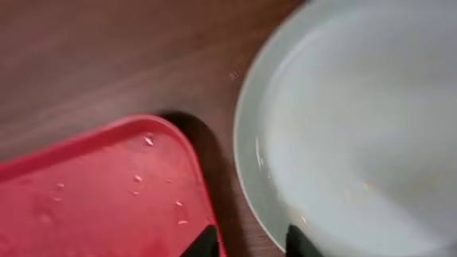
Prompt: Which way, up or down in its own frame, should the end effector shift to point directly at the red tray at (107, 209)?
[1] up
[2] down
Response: [2] down

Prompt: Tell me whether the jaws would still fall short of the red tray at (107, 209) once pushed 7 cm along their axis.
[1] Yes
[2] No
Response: [1] Yes

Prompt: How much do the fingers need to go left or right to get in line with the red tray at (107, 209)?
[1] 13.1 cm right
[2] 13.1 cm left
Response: [2] 13.1 cm left

